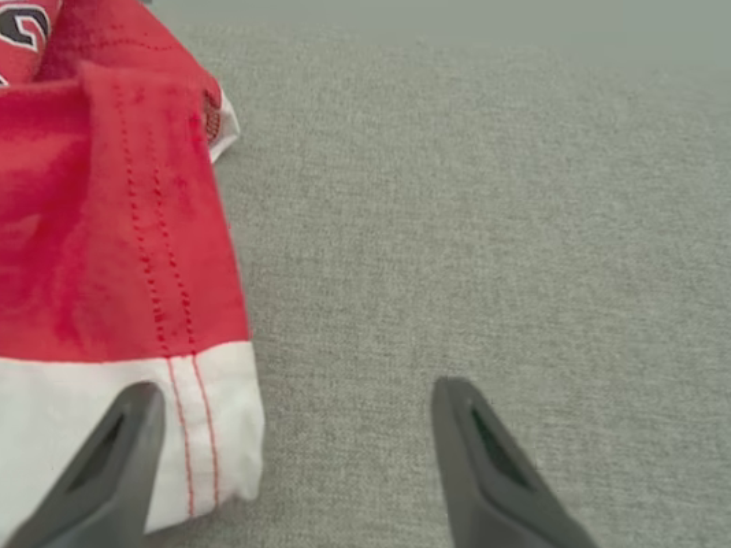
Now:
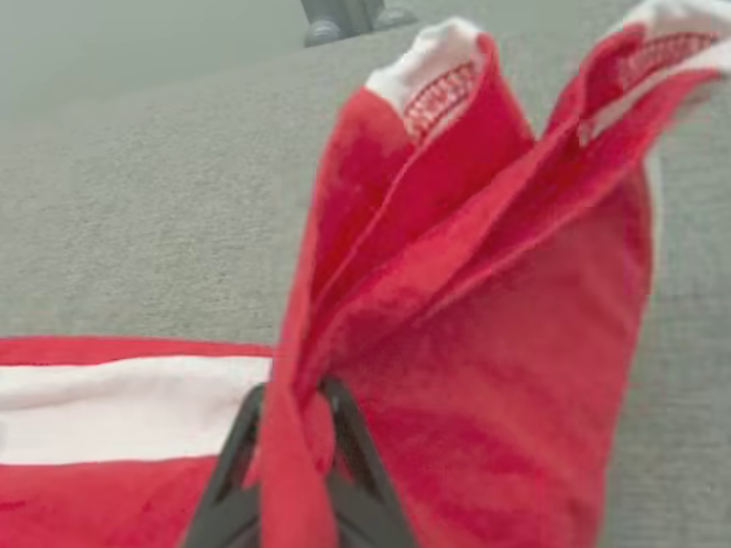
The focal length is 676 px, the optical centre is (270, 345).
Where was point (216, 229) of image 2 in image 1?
out of view
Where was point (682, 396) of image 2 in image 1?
[284, 337]
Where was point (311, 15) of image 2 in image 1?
out of view
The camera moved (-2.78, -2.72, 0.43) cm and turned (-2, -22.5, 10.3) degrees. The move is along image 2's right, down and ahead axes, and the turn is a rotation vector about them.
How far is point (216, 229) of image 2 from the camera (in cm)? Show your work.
Match in image 1: out of view, so can't triangulate
Depth by eye ~ 26.2 cm
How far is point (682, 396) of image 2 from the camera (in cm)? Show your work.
Match in image 1: (284, 337)
Lens distortion: small
With the camera's turn undone = (284, 337) rotated by (2, 22.5, -10.3) degrees = (561, 283)
Disparity in x = 561 - 682 = -121 px
Pixels from centre = 561 - 270 = 291 px
Depth = (focal length * move right - pixels from centre * move ahead) / disparity = (676 * (-2.78) - 291 * 0.43) / (-121) = (-1879.28 - 125.13) / (-121) = -2004.41 / (-121) = 16.6 cm
